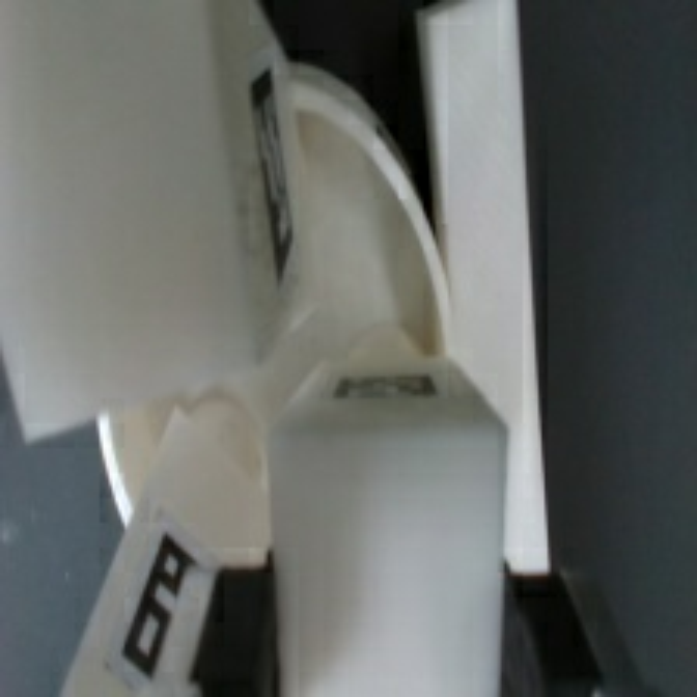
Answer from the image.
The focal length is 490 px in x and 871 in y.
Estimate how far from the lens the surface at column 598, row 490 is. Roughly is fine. 17 cm.
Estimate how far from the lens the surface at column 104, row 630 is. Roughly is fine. 11 cm.
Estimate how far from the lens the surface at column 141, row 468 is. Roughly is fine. 15 cm.
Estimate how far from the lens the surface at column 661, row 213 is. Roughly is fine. 15 cm.
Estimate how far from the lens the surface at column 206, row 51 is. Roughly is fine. 6 cm.
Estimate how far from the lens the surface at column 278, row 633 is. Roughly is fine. 8 cm.
